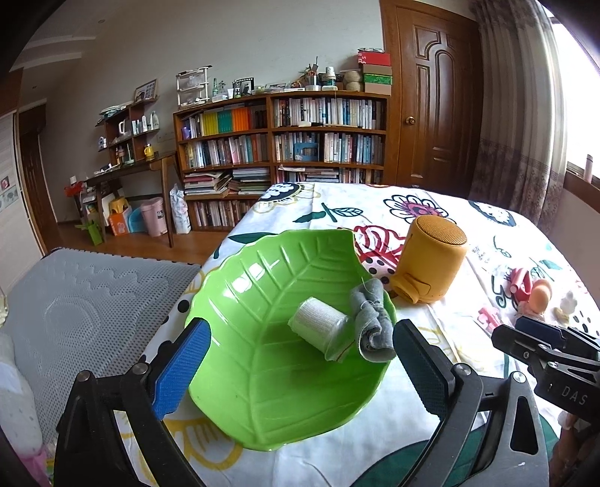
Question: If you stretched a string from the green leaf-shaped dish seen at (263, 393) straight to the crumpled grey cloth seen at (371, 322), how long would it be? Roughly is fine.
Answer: 0.10 m

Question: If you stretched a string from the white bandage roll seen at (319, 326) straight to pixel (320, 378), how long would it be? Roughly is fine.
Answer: 0.04 m

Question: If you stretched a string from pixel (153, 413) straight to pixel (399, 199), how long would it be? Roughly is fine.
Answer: 0.53 m

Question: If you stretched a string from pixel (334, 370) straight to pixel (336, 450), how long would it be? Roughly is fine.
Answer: 0.07 m

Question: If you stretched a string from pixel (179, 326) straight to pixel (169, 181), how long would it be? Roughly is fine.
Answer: 1.97 m

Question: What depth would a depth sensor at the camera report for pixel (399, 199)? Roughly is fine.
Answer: 0.47 m

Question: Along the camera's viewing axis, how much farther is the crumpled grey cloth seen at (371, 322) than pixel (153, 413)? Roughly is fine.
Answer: 0.11 m

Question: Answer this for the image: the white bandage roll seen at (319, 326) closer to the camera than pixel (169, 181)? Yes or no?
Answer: yes

